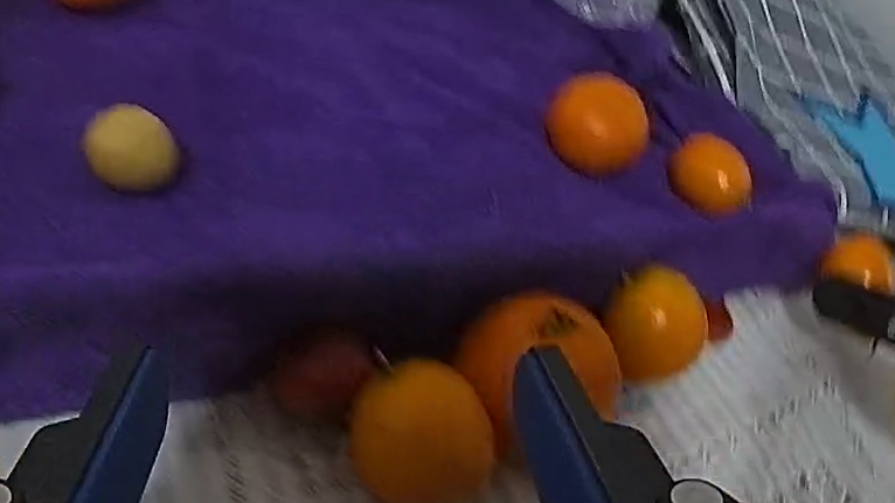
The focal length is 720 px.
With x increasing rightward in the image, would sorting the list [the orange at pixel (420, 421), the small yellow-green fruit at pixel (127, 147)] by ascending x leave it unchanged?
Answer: no
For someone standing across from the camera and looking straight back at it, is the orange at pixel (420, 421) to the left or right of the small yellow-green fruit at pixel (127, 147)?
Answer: left
